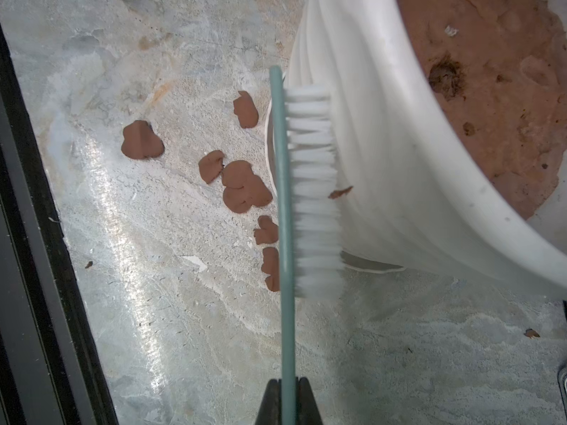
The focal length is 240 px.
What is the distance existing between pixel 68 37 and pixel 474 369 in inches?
19.06

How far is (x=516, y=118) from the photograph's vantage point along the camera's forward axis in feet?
0.407

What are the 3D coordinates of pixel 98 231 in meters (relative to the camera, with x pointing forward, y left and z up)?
(0.179, 0.141, -0.013)

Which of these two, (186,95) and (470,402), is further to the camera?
(470,402)

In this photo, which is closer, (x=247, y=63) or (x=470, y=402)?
(x=247, y=63)

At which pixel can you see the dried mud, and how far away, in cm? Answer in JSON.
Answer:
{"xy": [246, 186], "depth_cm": 20.2}

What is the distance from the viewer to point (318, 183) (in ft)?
0.270

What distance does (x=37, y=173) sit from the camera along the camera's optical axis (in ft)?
0.560

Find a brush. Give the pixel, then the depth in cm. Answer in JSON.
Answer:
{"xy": [285, 220], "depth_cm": 7.7}

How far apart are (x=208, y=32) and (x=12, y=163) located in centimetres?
16.9

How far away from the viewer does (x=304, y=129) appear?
3.18 inches

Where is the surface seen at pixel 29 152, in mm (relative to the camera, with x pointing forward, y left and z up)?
(168, 183, 40)

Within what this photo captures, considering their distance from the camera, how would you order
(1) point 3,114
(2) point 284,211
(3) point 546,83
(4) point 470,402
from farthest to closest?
1. (4) point 470,402
2. (1) point 3,114
3. (3) point 546,83
4. (2) point 284,211

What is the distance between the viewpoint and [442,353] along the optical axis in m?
0.264

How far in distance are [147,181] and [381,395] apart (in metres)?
0.294

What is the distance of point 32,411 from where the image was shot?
0.174 m

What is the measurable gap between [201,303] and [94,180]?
0.396 ft

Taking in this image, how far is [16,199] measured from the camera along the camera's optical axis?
16.8cm

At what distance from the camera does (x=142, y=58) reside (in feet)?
0.592
